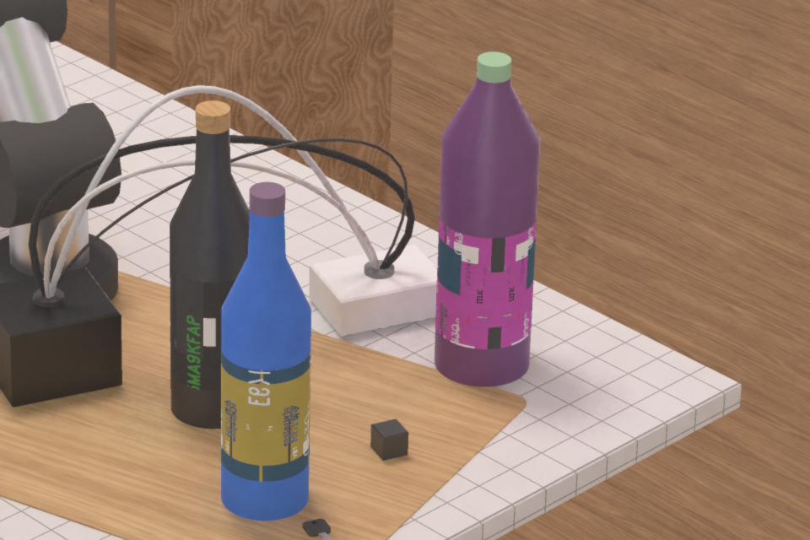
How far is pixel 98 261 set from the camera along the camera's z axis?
3461 mm

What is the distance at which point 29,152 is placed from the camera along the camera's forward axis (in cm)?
336.0

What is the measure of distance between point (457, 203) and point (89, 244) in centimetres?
33.1

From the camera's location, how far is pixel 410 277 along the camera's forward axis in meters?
3.443

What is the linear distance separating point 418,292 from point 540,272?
1.834m

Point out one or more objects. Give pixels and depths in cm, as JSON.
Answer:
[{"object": "block", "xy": [389, 440], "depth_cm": 322.5}, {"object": "bottle", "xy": [487, 233], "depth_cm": 327.0}]

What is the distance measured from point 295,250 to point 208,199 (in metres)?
0.397

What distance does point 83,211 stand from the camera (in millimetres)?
3268

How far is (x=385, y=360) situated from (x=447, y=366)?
0.065 metres

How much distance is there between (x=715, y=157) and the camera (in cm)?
558.4

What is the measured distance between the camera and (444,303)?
10.921ft

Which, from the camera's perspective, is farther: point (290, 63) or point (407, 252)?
point (290, 63)

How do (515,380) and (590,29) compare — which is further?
(590,29)

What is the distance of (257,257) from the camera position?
3.046m

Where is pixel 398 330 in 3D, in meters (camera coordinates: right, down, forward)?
(-0.006, 0.057, 3.437)

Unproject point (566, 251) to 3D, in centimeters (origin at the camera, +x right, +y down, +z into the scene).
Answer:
(23.4, -2.6, 531.3)

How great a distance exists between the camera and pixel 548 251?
5.311 meters

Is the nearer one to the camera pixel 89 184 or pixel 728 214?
pixel 89 184
